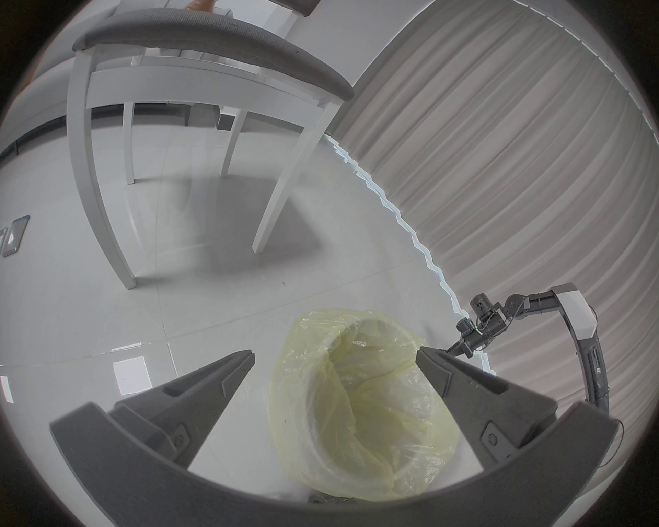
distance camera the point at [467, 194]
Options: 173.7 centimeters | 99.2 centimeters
99.2 centimeters
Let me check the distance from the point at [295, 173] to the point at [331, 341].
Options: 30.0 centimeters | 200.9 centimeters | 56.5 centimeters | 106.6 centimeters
30.0 centimeters
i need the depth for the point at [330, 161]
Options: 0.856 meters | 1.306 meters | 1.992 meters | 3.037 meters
1.306 meters
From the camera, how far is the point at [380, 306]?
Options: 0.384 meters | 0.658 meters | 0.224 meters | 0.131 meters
0.658 meters
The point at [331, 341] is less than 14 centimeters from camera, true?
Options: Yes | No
No
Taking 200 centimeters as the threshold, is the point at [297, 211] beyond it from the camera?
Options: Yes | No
No
